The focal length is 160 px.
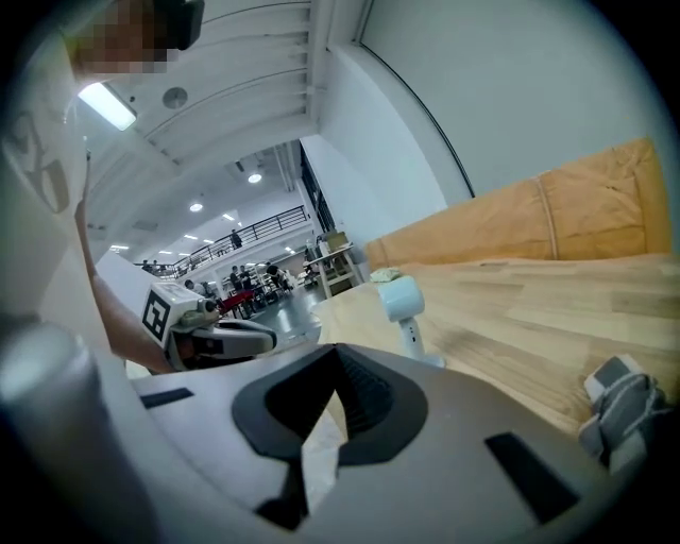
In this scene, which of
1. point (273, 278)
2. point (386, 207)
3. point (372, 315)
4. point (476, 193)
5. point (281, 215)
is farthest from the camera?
point (281, 215)

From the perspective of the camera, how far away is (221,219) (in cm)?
491.2

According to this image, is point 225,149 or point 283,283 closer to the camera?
point 225,149

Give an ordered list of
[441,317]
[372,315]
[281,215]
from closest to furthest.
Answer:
[441,317] → [372,315] → [281,215]

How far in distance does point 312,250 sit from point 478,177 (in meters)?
1.717

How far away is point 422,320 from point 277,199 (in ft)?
20.131

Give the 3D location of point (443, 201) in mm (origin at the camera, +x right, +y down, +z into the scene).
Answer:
(538, -342, 704)

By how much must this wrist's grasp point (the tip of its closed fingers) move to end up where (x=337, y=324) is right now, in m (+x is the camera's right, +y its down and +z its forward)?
(0.003, 0.167, 0.496)

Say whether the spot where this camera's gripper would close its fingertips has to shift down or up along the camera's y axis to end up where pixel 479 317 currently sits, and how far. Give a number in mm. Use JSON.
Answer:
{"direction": "down", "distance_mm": 59}

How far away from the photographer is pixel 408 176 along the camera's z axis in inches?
33.99

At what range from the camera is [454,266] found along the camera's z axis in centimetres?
68.3

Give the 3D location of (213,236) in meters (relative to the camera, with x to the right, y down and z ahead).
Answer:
(-4.535, -1.144, 4.907)

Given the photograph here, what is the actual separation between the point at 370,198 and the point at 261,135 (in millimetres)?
1614

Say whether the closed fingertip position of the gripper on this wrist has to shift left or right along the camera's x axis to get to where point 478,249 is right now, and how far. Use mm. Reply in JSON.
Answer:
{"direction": "right", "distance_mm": 620}

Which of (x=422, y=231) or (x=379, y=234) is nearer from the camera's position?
(x=422, y=231)

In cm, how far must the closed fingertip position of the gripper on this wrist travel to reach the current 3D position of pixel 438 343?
30.0

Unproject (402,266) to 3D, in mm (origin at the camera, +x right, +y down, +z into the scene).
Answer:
(474, -14, 1149)

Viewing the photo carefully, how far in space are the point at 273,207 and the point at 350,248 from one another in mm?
4646

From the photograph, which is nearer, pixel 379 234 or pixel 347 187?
pixel 379 234

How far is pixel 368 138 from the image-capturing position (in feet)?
3.366

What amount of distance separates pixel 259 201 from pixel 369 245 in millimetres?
5190

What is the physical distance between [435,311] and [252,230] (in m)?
5.992

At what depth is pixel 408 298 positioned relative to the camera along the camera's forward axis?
212mm

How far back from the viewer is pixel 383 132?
2.802 ft

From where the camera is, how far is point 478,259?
0.586 metres

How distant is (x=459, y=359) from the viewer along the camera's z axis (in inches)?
8.69

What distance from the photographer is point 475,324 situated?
27.7 cm
